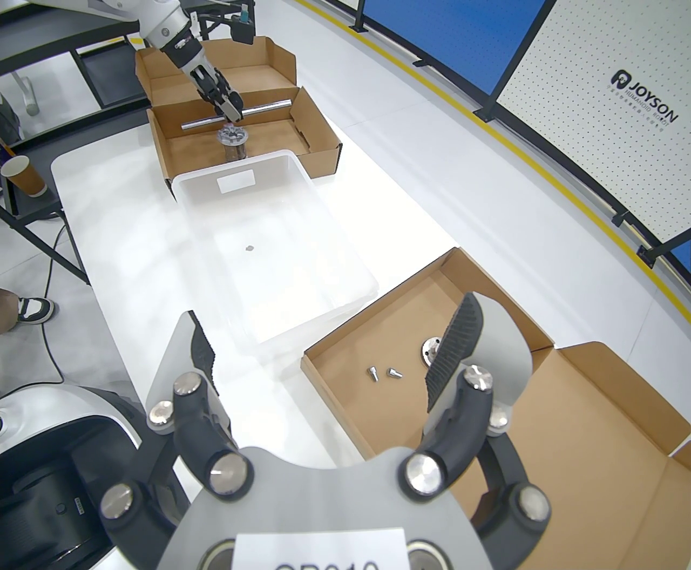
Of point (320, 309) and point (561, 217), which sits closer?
point (320, 309)

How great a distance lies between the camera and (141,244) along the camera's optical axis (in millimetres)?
421

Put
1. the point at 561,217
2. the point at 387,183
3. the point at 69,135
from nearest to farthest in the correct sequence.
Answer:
the point at 387,183
the point at 69,135
the point at 561,217

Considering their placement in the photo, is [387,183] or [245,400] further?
[387,183]

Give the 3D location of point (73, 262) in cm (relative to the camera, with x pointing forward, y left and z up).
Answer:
(102.3, 107.9, 7.9)

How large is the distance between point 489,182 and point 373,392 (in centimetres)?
167.7

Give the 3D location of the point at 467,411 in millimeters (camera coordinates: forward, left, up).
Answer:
(68, -35, -35)

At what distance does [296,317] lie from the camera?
1.322 feet

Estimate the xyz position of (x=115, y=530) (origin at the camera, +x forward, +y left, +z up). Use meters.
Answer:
(0.055, 0.051, -0.058)

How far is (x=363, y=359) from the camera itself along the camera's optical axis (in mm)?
382

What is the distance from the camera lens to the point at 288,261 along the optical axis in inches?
17.47

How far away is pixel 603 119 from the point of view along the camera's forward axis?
1359 mm

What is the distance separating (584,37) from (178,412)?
7.442 feet

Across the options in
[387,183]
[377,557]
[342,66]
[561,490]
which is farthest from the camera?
[342,66]

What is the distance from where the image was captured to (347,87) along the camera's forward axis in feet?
5.991

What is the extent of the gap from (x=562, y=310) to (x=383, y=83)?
1.935 meters

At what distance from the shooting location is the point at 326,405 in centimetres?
34.4

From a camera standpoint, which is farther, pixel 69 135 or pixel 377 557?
pixel 69 135

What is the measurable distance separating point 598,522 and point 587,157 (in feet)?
6.951

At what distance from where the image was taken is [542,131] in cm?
163.1

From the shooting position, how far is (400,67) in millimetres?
2045

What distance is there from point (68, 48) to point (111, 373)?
36.42 inches

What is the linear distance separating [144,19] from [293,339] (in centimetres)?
53.6
